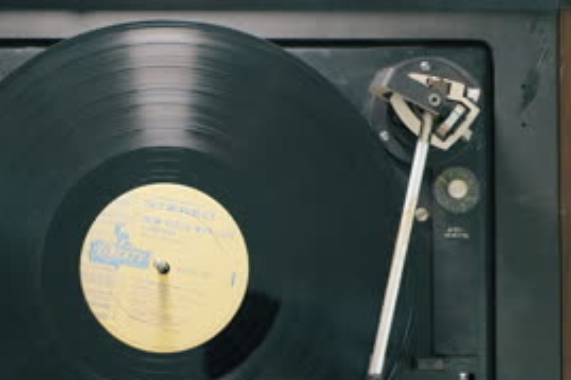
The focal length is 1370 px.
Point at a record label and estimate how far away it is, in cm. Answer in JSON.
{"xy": [164, 268], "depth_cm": 82.9}
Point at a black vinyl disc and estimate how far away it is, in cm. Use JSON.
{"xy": [39, 281], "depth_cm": 82.2}
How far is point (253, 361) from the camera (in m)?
0.821
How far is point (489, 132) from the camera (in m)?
0.855
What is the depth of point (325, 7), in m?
0.859
